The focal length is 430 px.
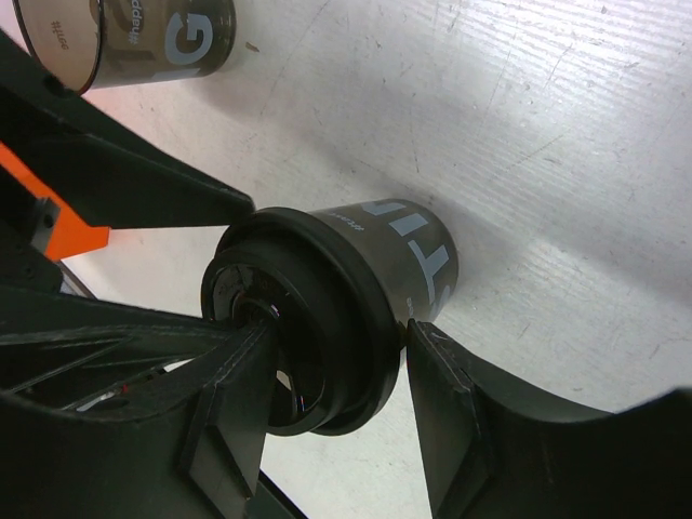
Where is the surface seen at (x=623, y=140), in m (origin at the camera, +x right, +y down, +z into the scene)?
(0.109, -0.046, 0.164)

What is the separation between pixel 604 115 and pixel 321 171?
0.146 meters

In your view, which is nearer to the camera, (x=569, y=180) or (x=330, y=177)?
(x=569, y=180)

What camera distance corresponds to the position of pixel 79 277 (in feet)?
1.741

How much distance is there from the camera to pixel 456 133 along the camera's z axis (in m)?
0.201

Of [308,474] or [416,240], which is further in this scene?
[308,474]

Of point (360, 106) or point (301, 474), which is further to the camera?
point (301, 474)

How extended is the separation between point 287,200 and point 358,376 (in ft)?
0.544

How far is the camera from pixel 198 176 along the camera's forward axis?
164mm

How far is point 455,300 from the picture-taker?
22.7cm

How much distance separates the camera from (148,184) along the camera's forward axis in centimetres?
16.1

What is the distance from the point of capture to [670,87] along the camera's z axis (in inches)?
5.94

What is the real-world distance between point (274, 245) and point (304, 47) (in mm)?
148

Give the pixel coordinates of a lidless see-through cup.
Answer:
(141, 44)

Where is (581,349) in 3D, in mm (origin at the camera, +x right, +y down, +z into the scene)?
(110, 42, 196)

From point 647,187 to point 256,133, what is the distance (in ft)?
0.705

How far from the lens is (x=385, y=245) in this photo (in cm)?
15.9

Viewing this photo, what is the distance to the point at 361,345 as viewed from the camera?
0.135m
